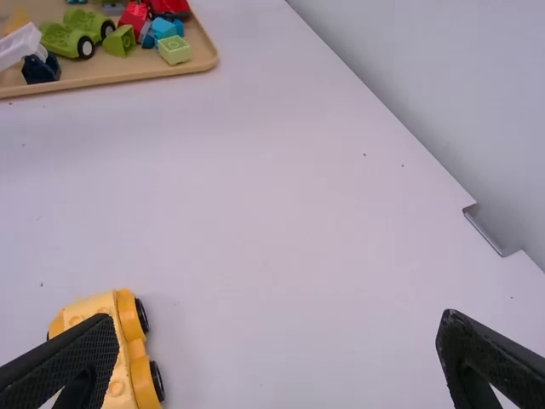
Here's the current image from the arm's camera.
For a 0.08 meters opening, is the block located at 174,50 narrow enough? (yes/no)
yes

If I'm looking through this camera, how far away is the block located at 174,50 (m)?
It's 0.441 meters away.

